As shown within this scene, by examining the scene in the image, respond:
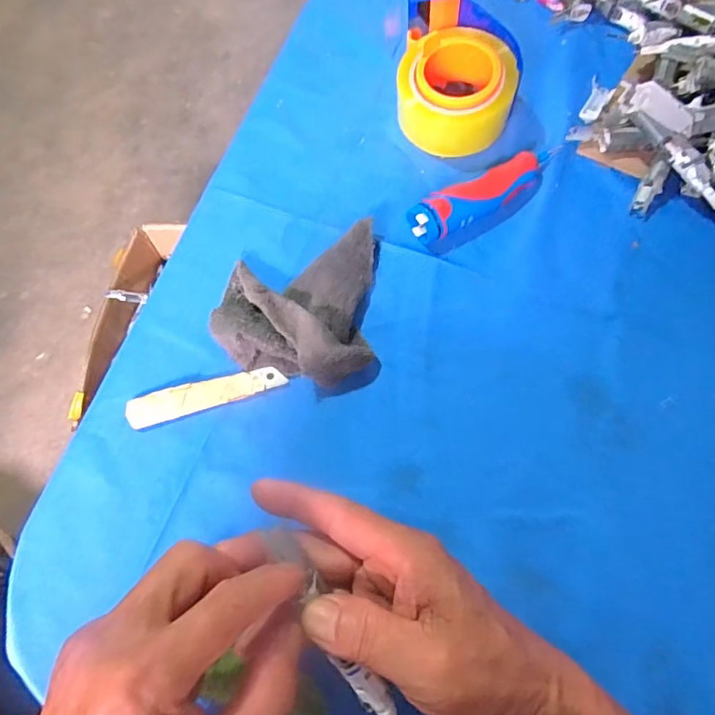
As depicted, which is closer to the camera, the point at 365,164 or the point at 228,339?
the point at 228,339

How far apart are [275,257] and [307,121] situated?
0.157 metres

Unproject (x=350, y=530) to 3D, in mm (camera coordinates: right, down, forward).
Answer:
(-3, 85, 250)

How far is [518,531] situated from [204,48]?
166.4 centimetres

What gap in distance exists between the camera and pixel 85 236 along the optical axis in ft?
3.909

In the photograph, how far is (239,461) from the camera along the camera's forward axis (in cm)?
35.7

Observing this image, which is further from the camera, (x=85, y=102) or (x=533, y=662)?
(x=85, y=102)

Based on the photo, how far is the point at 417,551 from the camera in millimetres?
244

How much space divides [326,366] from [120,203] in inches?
41.23

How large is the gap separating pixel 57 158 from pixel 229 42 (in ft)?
2.023

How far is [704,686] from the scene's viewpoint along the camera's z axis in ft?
0.973

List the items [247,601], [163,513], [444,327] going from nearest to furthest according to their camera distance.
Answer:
1. [247,601]
2. [163,513]
3. [444,327]

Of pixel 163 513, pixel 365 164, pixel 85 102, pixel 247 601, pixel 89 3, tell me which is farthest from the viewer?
pixel 89 3

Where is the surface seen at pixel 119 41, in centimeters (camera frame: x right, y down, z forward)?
(-72.3, -96.1, 154.9)

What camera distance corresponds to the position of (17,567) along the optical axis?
33.0 cm

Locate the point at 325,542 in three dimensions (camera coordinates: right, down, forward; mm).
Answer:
(-16, 95, 262)

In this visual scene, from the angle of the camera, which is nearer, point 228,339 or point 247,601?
point 247,601

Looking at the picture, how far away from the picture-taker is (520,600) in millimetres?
320

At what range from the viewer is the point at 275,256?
43.3cm

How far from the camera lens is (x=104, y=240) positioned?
3.842 ft

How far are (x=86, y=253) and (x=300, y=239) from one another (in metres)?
0.946

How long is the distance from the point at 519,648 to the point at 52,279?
4.057 ft

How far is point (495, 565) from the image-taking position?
12.86 inches
